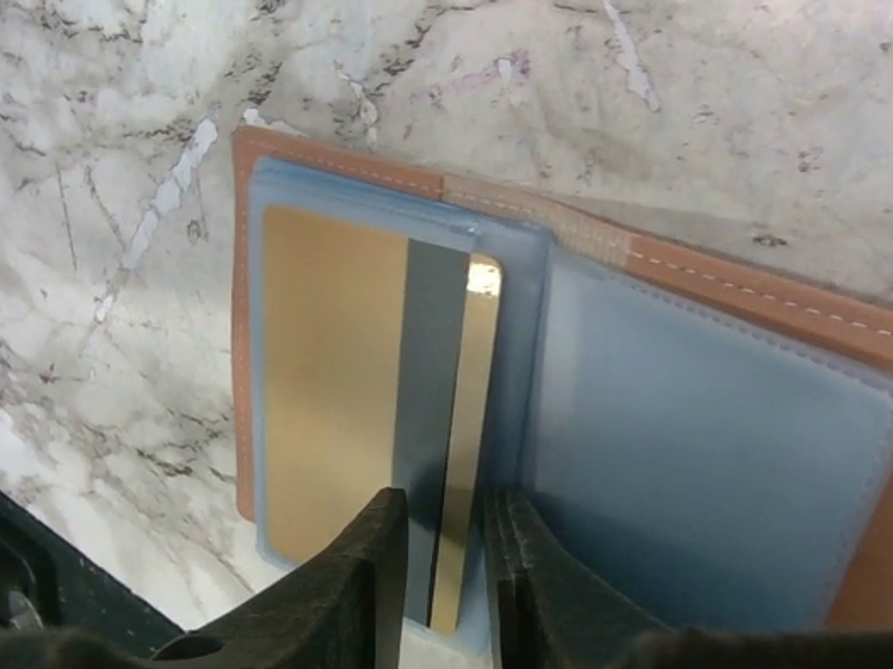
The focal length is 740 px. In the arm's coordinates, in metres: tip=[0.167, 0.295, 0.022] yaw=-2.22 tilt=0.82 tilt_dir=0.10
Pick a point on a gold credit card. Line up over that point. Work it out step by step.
Gold credit card: pixel (380, 302)
Where the gripper would land: (451, 503)
Gap right in the picture ~ -0.013 m
Gap up in the picture ~ 0.040 m
Picture right, in the arm's axes = (cos(yaw), sin(yaw)) = (cos(-2.22), sin(-2.22)) = (-0.605, -0.797)
Picture up, in the arm's axes = (-sin(yaw), cos(yaw)) = (0.797, -0.605)
Move = gap right * picture right + gap up * picture up = -0.013 * (-0.605, -0.797) + 0.040 * (0.797, -0.605) = (0.040, -0.014) m
Goal = tip + move = (0.167, 0.295) + (0.040, -0.014) = (0.207, 0.281) m
Distance to move = sqrt(0.040**2 + (-0.014)**2) = 0.042 m
Lined up before the move (within 0.02 m)? 0.042 >= 0.02, so no
